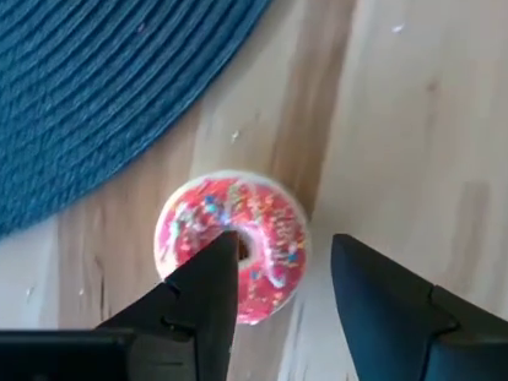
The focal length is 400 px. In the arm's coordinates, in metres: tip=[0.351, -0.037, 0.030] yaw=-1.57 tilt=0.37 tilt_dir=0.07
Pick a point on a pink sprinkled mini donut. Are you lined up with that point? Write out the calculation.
Pink sprinkled mini donut: at (276, 237)
Where the gripper would land: (291, 249)
Offset right in the image ≈ -0.005 m
Offset up in the image ≈ 0.003 m
Image right, in the arm's axes = (cos(yaw), sin(yaw)) = (cos(-1.57), sin(-1.57)) = (0.001, -1.000)
Image up, in the arm's axes = (-sin(yaw), cos(yaw)) = (1.000, 0.001)
Move = offset right × image right + offset up × image up = -0.005 × (0.001, -1.000) + 0.003 × (1.000, 0.001) = (0.003, 0.005) m
New position = tip + move = (0.351, -0.037) + (0.003, 0.005) = (0.354, -0.032) m
Length of the move = √(0.003² + 0.005²) = 0.006 m
Lined up (within 0.02 m)? 0.006 < 0.02, so yes
